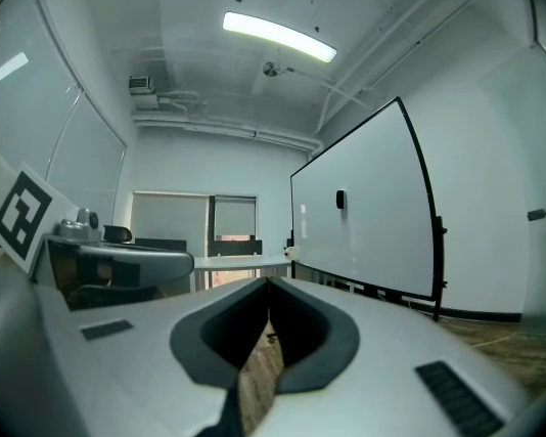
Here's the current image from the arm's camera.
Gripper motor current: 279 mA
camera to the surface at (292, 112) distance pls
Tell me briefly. I'd estimate 2.61 m.
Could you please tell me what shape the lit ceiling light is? Long and narrow, slightly curved
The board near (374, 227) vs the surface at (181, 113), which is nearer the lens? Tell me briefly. The board near (374, 227) is closer.
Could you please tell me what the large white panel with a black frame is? A whiteboard
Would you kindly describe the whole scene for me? This is a wide-angle view of a room with pale walls, a high ceiling with exposed pipes and a bright overhead light. A large whiteboard stands on the right, while a table and windows with shades are at the far end. The gripper's dark-tipped fingers are in the foreground, and a black-and-white marker tag is on the left.
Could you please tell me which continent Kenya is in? Kenya is in Africa.
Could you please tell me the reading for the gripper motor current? The gripper motor current is 279 mA.
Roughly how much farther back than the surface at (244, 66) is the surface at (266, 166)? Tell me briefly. 1.11 m.
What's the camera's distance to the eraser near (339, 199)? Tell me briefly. The eraser near (339, 199) sits about 0.87 m away.
